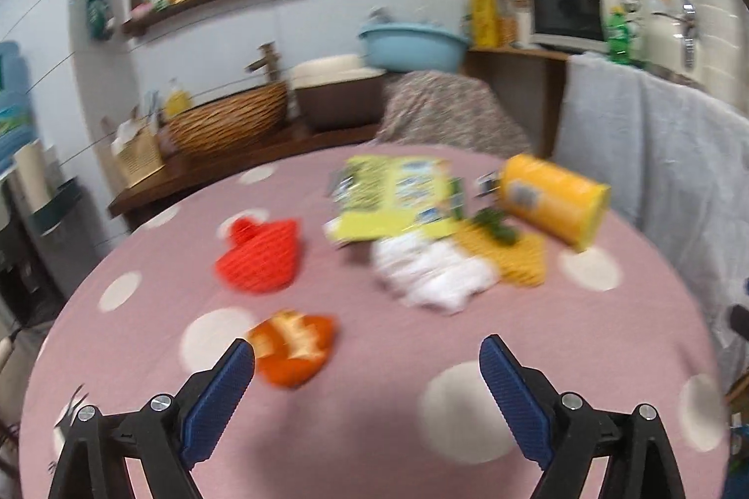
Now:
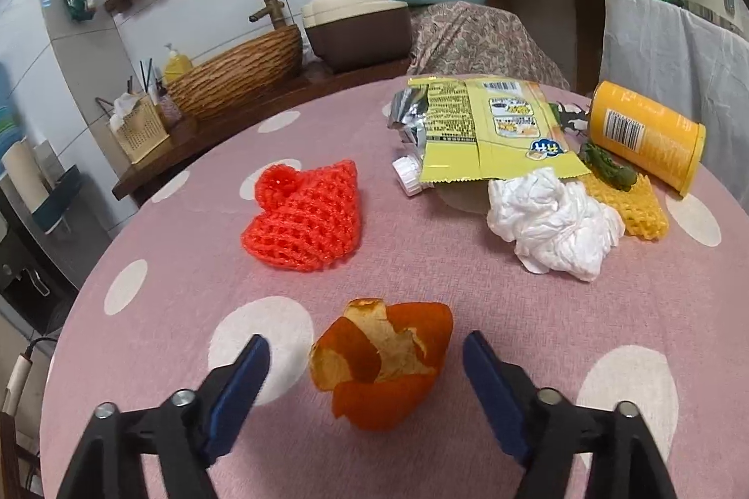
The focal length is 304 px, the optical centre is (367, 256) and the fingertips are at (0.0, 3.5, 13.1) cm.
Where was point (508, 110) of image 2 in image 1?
[412, 186]
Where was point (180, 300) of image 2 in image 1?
[163, 306]
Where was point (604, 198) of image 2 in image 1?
[483, 252]
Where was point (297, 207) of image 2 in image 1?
[255, 247]
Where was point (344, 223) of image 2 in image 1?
[286, 262]
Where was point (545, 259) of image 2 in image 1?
[413, 296]
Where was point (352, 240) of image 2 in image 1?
[290, 274]
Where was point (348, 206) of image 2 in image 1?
[290, 250]
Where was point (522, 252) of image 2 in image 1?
[397, 290]
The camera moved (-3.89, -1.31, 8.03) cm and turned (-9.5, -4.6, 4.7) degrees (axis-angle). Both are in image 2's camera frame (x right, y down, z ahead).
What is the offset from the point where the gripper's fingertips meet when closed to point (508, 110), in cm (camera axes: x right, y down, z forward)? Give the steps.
Same point in image 1: (412, 186)
Lens distortion: too large to triangulate
Depth by eye ≈ 16.5 cm
Right of the camera ≈ 9.1 cm
Down from the camera ≈ -9.4 cm
From the fingertips = (right, down, depth) − fingertips = (9.1, -9.4, 16.5) − (0.0, 3.5, 13.1) = (9.1, -12.9, 3.4) cm
Between the fingers? no
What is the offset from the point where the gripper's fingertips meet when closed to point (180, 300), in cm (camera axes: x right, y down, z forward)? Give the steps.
Same point in image 1: (163, 306)
Lens distortion: too large to triangulate
Depth by eye ≈ 20.0 cm
Right of the camera ≈ -14.4 cm
Down from the camera ≈ 3.4 cm
From the fingertips = (right, down, depth) − fingertips = (-14.4, 3.4, 20.0) − (0.0, 3.5, 13.1) = (-14.4, -0.1, 6.9) cm
Between the fingers? no
